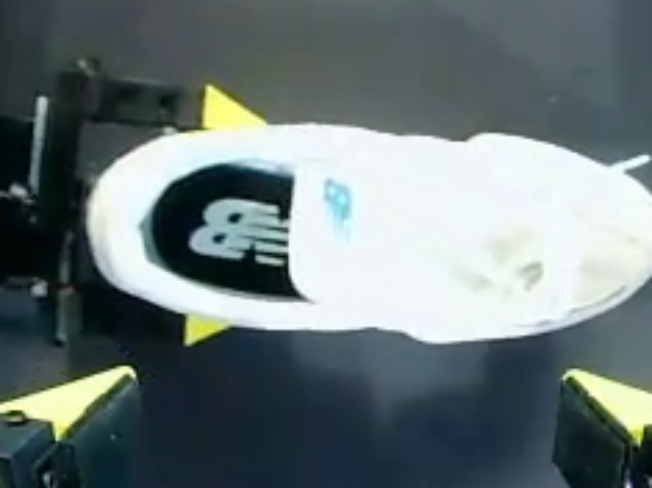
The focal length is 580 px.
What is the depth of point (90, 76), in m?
0.247
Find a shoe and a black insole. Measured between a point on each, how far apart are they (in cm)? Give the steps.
Shoe: pixel (301, 228), depth ≈ 23.7 cm
Black insole: pixel (220, 223), depth ≈ 27.0 cm
Offset in the image plane ≈ 4.1 cm
Depth offset = 27.0 - 23.7 = 3.3 cm
Distance = √(offset in the image plane² + depth offset²) = √(4.1² + 3.3²) = 5.3 cm
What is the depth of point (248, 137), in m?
0.228
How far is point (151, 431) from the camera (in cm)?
30.4
